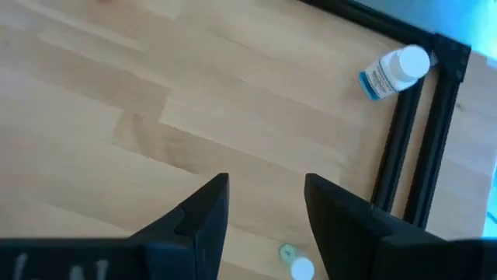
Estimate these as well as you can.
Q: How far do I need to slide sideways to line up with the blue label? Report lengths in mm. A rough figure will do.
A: Right by 161 mm.
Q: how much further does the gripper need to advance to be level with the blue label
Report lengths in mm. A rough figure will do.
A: Roughly 266 mm.
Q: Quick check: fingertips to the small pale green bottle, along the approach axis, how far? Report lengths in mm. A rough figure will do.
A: Roughly 115 mm.
